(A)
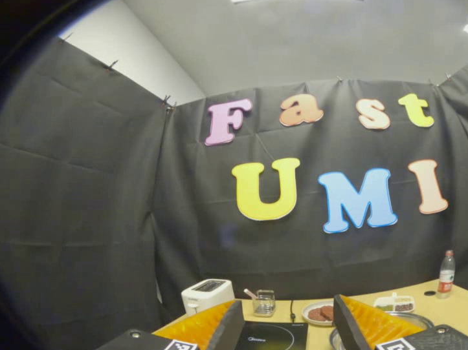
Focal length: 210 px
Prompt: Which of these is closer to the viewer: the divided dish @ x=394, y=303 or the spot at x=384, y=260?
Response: Comparing the divided dish @ x=394, y=303 with the spot at x=384, y=260, the nearer to the camera is the divided dish @ x=394, y=303.

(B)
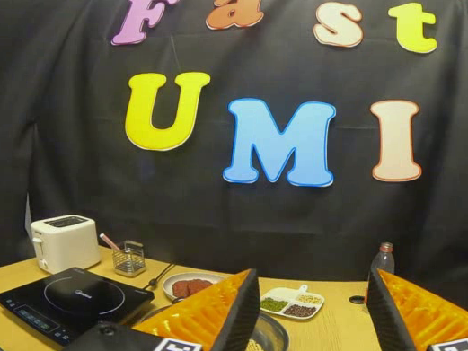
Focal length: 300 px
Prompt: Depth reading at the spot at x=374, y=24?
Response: The distance between the lens and the spot at x=374, y=24 is 84 centimetres.

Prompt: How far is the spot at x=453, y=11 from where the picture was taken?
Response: The photo places the spot at x=453, y=11 at a depth of 73 centimetres.

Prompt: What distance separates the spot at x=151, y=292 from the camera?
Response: From the lens, the spot at x=151, y=292 is about 64 centimetres away.

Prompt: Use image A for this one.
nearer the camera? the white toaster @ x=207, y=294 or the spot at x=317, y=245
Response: Weighing the white toaster @ x=207, y=294 against the spot at x=317, y=245 for camera distance, the nearer is the white toaster @ x=207, y=294.

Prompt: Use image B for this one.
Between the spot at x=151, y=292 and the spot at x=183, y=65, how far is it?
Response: The distance separating the spot at x=183, y=65 and the spot at x=151, y=292 is roughly 85 centimetres.

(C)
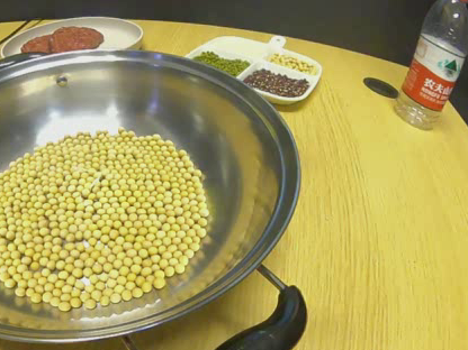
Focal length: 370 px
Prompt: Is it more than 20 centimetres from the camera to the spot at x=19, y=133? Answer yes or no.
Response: yes

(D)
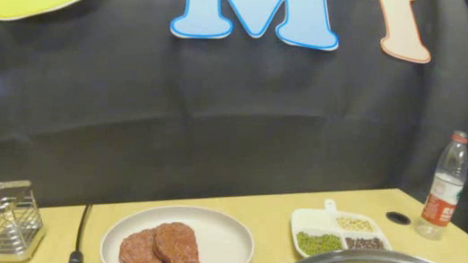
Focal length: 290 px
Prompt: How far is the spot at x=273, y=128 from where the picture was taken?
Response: Seen from the camera, the spot at x=273, y=128 lies at a depth of 64 centimetres.

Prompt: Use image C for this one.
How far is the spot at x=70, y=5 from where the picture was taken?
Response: The photo places the spot at x=70, y=5 at a depth of 60 centimetres.

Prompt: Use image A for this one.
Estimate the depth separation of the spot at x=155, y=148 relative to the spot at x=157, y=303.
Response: With the spot at x=157, y=303 set to zero depth, the spot at x=155, y=148 sits at 45 centimetres.

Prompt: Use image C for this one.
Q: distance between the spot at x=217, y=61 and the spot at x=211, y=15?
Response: Going straight from the spot at x=217, y=61 to the spot at x=211, y=15 covers 23 centimetres.

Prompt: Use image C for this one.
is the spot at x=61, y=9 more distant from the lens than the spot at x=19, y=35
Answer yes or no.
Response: yes

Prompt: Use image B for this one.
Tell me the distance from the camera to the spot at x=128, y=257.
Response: The depth of the spot at x=128, y=257 is 82 centimetres.

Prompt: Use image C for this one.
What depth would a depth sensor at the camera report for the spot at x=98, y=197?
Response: Relative to the camera, the spot at x=98, y=197 sits at a depth of 24 centimetres.

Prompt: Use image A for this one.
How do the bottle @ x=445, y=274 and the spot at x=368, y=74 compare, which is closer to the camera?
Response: Of the bottle @ x=445, y=274 and the spot at x=368, y=74, the camera is closer to the bottle @ x=445, y=274.

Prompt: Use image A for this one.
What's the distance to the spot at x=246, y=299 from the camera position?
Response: Judging by eye, the spot at x=246, y=299 is 88 centimetres from the camera.

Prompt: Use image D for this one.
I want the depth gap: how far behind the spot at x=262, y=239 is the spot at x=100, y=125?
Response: Behind the spot at x=262, y=239, at a greater camera distance, sits the spot at x=100, y=125, by 12 centimetres.

